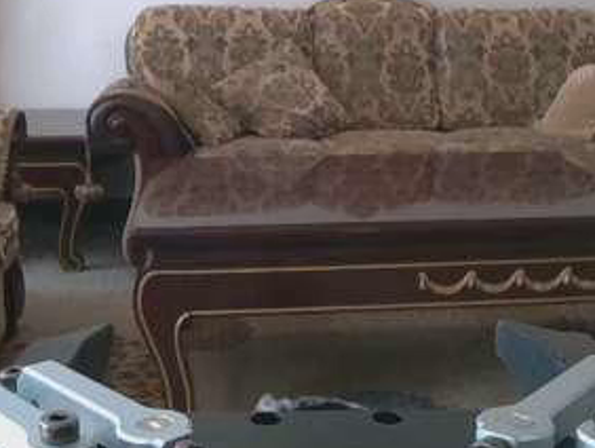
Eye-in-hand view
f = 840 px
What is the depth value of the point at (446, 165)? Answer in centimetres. roughly 241.4 centimetres
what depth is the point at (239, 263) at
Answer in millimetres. roughly 1775 millimetres
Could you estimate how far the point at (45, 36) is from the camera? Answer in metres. roughly 3.588 metres
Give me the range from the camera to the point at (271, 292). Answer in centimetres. roughly 180.3 centimetres
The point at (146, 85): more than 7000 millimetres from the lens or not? no
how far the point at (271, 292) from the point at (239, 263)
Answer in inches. roughly 3.8 inches
